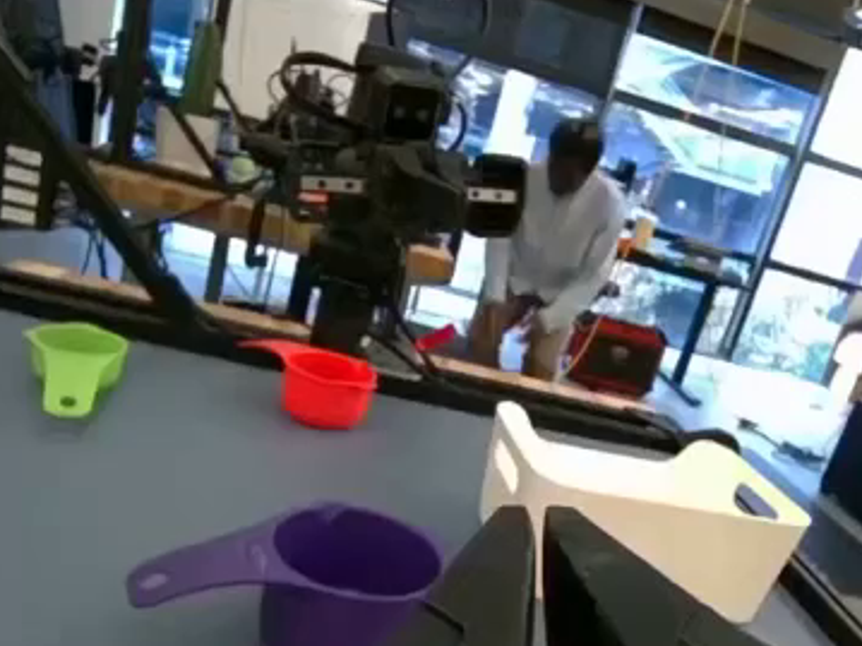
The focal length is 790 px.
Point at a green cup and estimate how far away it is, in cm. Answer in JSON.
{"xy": [94, 361], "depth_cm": 54.1}
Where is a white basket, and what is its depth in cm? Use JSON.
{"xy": [719, 548], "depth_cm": 47.2}
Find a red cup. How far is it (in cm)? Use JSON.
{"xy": [330, 380], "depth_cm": 61.5}
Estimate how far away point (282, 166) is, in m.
1.549
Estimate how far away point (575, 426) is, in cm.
78.7
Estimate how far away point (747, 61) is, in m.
4.508
